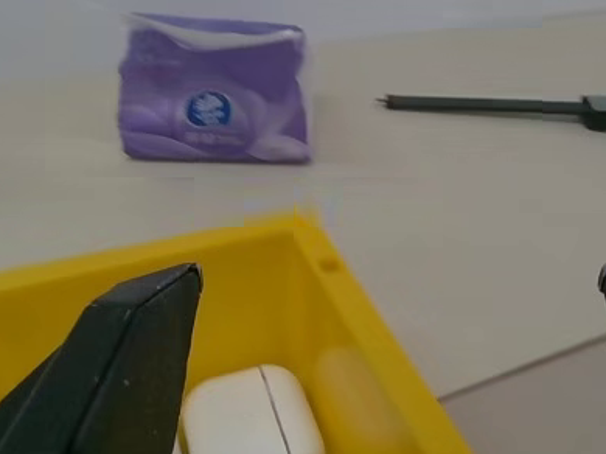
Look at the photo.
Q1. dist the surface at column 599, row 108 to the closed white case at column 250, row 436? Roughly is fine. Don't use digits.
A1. thirty-five centimetres

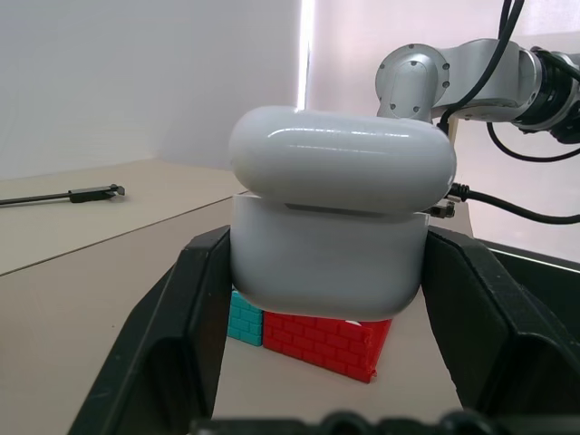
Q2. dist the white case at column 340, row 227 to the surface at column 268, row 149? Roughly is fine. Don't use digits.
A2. three centimetres

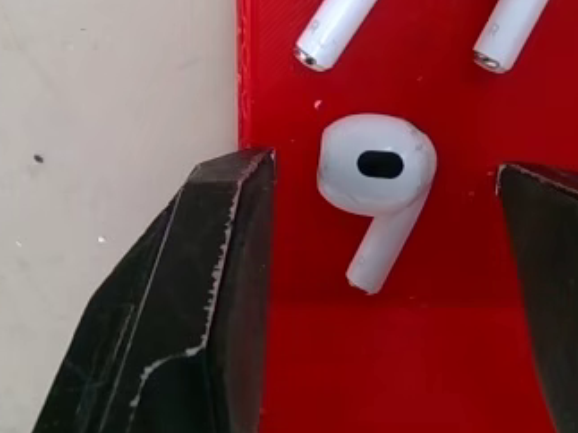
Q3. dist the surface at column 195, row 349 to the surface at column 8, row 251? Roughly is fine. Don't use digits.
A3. seven centimetres

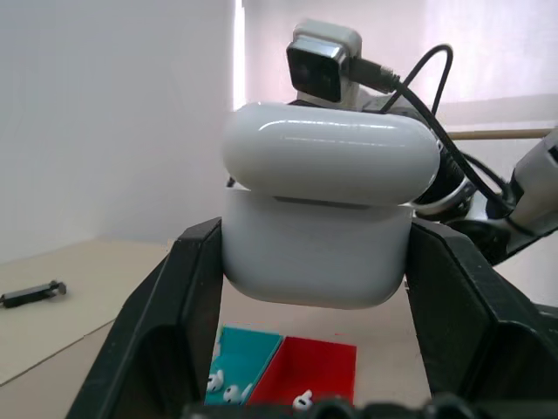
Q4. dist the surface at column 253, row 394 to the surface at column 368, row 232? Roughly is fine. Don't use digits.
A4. twenty-four centimetres

